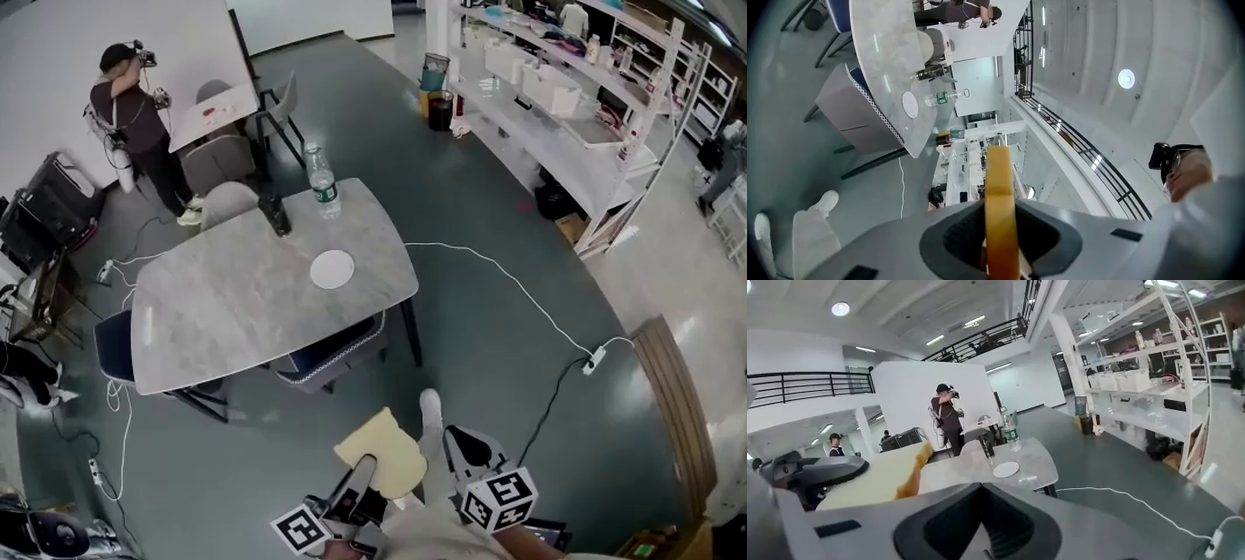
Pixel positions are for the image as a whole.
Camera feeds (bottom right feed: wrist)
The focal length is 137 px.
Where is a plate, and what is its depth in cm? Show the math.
Pixel: (1005, 470)
Edge pixels: (993, 474), (1019, 465)
Size in the image = √((1019 − 993)² + (474 − 465)²) = 28 px
Actual size ≈ 15.2 cm
Depth = focal length × actual size ÷ size in the image = 137 × 15.2 ÷ 28 = 74.4 cm
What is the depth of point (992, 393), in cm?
355.6
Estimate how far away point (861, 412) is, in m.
3.526
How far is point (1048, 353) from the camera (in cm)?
492.9
